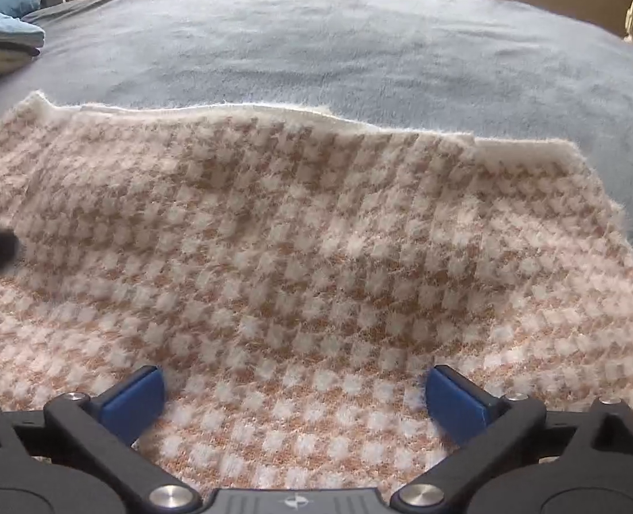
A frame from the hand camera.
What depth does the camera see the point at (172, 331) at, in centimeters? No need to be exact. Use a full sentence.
The point at (172, 331) has a depth from the camera of 15 cm.
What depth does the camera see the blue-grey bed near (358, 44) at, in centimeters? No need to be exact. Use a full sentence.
The blue-grey bed near (358, 44) has a depth from the camera of 43 cm.
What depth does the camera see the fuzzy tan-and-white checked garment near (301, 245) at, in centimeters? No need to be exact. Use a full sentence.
The fuzzy tan-and-white checked garment near (301, 245) has a depth from the camera of 17 cm.
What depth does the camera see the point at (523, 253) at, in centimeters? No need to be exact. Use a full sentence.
The point at (523, 253) has a depth from the camera of 17 cm.
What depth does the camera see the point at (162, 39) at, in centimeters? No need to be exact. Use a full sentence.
The point at (162, 39) has a depth from the camera of 46 cm.
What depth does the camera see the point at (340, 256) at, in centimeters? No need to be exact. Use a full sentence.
The point at (340, 256) has a depth from the camera of 17 cm.
